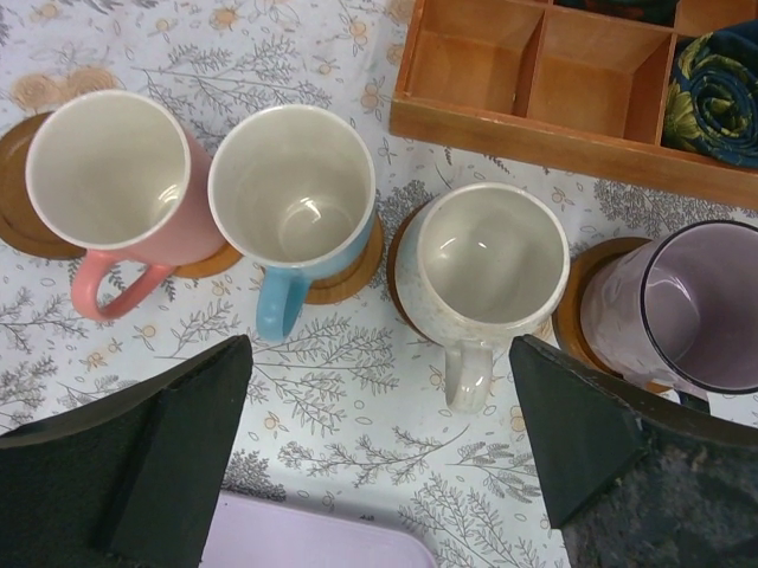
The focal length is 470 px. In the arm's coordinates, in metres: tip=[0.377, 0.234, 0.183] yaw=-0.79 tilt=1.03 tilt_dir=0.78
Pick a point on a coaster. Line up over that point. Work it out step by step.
Coaster: at (25, 231)
Where the gripper would land: (386, 355)
Error right in the image ≈ -0.253 m
Error up in the image ≈ 0.086 m
Image right, in the arm's axes = (cos(yaw), sin(yaw)) = (cos(-0.79), sin(-0.79)) = (0.704, -0.710)
Image up, in the arm's axes = (-sin(yaw), cos(yaw)) = (0.710, 0.704)
Move = error right * image right + error up * image up = -0.253 * (0.704, -0.710) + 0.086 * (0.710, 0.704) = (-0.117, 0.240) m
Goal = tip + move = (0.377, 0.234) + (-0.117, 0.240) = (0.260, 0.474) m
Length of the move = sqrt((-0.117)^2 + 0.240^2) = 0.267 m
Lined up before moving (within 0.02 m)? 0.267 >= 0.02, so no
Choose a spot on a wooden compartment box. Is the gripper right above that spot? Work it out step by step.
Wooden compartment box: at (580, 85)
Where the gripper would land: (386, 355)
Error right in the image ≈ 0.146 m
Error up in the image ≈ 0.199 m
Image right, in the arm's axes = (cos(yaw), sin(yaw)) = (cos(-0.79), sin(-0.79)) = (0.704, -0.710)
Image up, in the arm's axes = (-sin(yaw), cos(yaw)) = (0.710, 0.704)
Move = error right * image right + error up * image up = 0.146 * (0.704, -0.710) + 0.199 * (0.710, 0.704) = (0.244, 0.036) m
Goal = tip + move = (0.377, 0.234) + (0.244, 0.036) = (0.621, 0.270) m
Length of the move = sqrt(0.244^2 + 0.036^2) = 0.247 m
Lined up (within 0.02 m)? 0.247 >= 0.02, so no
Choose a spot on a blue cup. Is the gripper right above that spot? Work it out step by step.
Blue cup: at (290, 182)
Where the gripper would land: (386, 355)
Error right in the image ≈ -0.060 m
Error up in the image ≈ 0.109 m
Image right, in the arm's axes = (cos(yaw), sin(yaw)) = (cos(-0.79), sin(-0.79)) = (0.704, -0.710)
Image up, in the arm's axes = (-sin(yaw), cos(yaw)) = (0.710, 0.704)
Move = error right * image right + error up * image up = -0.060 * (0.704, -0.710) + 0.109 * (0.710, 0.704) = (0.035, 0.119) m
Goal = tip + move = (0.377, 0.234) + (0.035, 0.119) = (0.412, 0.353) m
Length of the move = sqrt(0.035^2 + 0.119^2) = 0.124 m
Lined up (within 0.02 m)? 0.124 >= 0.02, so no
